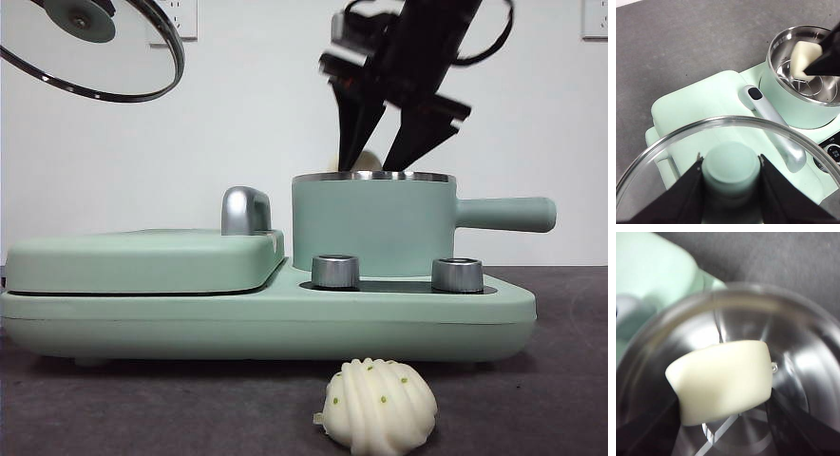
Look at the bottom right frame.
Which one is farther, camera-wise: the smooth white bun @ (x=722, y=379) or the small steamer @ (x=757, y=302)? small steamer
Which one's further back, point (x=691, y=342) or point (x=710, y=428)? point (x=710, y=428)
How far is point (x=766, y=366) from me, looking through this camera? Answer in m. Leave out the unit. 0.109
